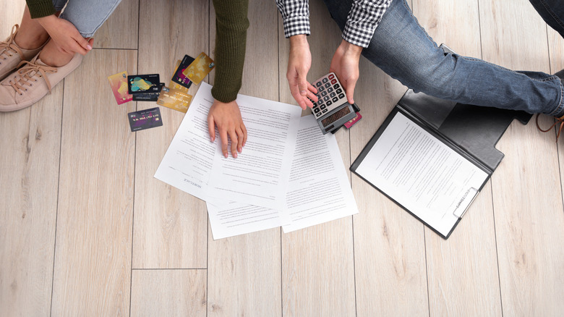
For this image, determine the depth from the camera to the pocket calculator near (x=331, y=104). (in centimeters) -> around 120 cm
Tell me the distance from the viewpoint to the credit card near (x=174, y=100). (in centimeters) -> around 126 cm
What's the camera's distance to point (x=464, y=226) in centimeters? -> around 126 cm
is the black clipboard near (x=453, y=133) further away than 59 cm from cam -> yes
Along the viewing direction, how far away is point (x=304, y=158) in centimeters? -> around 126 cm
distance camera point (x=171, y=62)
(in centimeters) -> around 127 cm
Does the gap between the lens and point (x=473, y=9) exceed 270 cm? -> no
